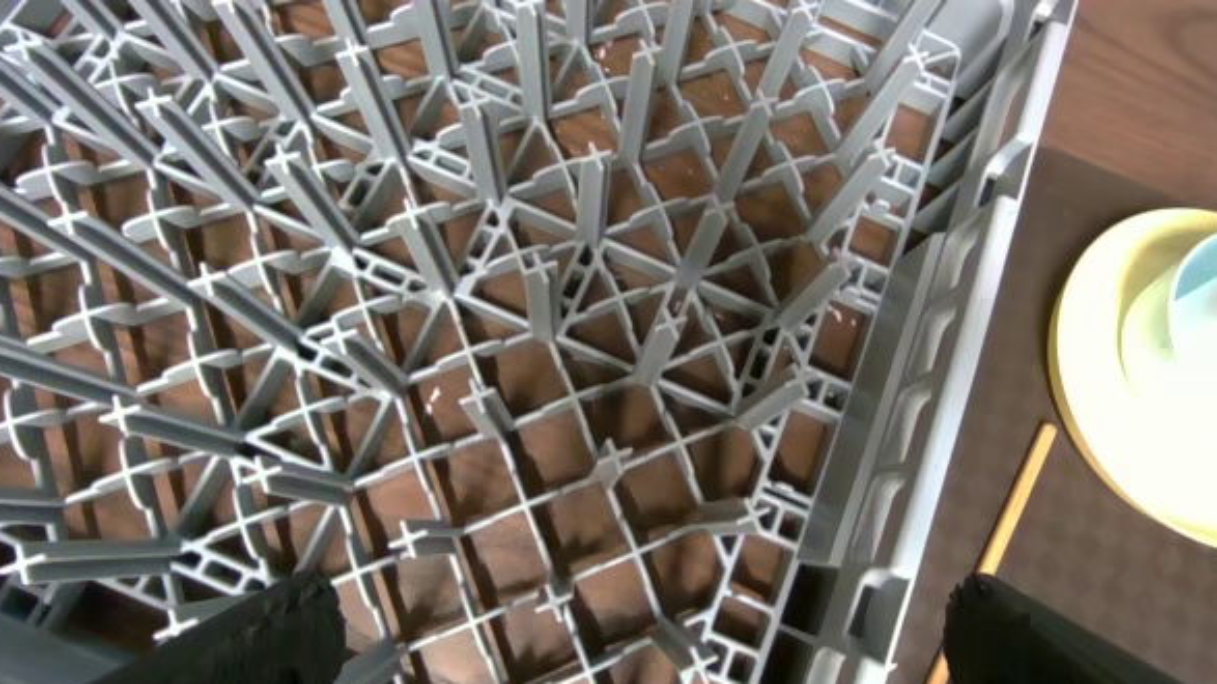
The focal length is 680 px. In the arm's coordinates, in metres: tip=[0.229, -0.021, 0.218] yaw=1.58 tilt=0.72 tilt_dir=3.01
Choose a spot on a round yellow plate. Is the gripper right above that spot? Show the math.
Round yellow plate: pixel (1205, 479)
Spot straight below the gripper: (574, 567)
Offset right in the image ≈ 0.329 m
Offset up in the image ≈ 0.046 m
Image right, in the arm's axes = (cos(yaw), sin(yaw)) = (cos(1.58), sin(1.58)) = (-0.009, 1.000)
Image up, in the arm's axes = (-sin(yaw), cos(yaw)) = (-1.000, -0.009)
Move = offset right · image right + offset up · image up = 0.329 · (-0.009, 1.000) + 0.046 · (-1.000, -0.009) = (-0.049, 0.329) m
Target = tip + move = (0.229, -0.021) + (-0.049, 0.329) = (0.180, 0.308) m
Distance to move = √((-0.049)² + 0.329²) = 0.333 m
Lined up (within 0.02 m)? 0.333 ≥ 0.02, so no
